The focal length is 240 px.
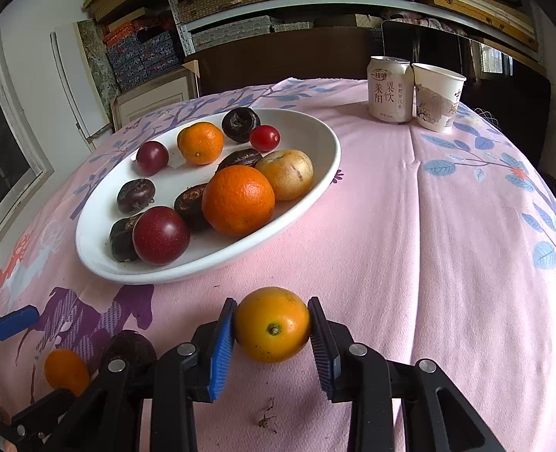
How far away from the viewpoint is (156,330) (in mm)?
129

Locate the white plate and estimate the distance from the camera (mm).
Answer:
[310,201], 131 mm

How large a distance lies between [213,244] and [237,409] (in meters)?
0.106

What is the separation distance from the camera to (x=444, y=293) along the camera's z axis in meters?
0.111

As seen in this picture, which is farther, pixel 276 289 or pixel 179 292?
pixel 179 292

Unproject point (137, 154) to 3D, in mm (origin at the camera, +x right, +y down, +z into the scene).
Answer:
(-165, -88, 240)

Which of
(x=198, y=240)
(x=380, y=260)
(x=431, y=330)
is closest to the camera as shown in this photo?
(x=431, y=330)

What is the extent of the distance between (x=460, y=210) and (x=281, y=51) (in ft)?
3.463

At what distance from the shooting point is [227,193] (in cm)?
13.1

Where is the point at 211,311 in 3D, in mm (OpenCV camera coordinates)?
(-40, 51, 135)

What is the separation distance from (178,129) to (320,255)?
260mm

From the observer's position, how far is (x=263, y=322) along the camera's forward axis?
93mm

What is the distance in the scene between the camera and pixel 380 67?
0.231 m

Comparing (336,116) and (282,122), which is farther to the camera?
(336,116)

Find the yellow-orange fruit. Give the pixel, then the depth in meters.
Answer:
(272,324), 0.093 meters

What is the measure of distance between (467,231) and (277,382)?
0.162 metres

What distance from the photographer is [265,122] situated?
0.876 ft

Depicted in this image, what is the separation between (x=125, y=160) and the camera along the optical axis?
9.83 inches

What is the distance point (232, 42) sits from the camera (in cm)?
86.5
